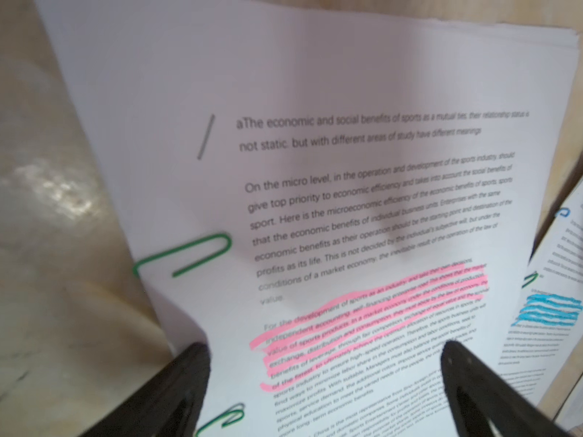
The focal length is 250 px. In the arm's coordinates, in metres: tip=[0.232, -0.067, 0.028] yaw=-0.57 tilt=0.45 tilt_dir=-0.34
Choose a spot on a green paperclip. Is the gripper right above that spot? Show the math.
Green paperclip: pixel (155, 257)
Where the gripper would land: (303, 317)
Error right in the picture ≈ -0.049 m
Error up in the picture ≈ 0.042 m
Picture right, in the arm's axes = (cos(yaw), sin(yaw)) = (cos(-0.57), sin(-0.57)) = (0.842, -0.540)
Picture up, in the arm's axes = (-sin(yaw), cos(yaw)) = (0.540, 0.842)
Move = error right × picture right + error up × picture up = -0.049 × (0.842, -0.540) + 0.042 × (0.540, 0.842) = (-0.019, 0.062) m
Target = tip + move = (0.232, -0.067) + (-0.019, 0.062) = (0.213, -0.005) m
Length of the move = √((-0.019)² + 0.062²) = 0.065 m
Lined up (within 0.02 m)? 0.065 ≥ 0.02, so no
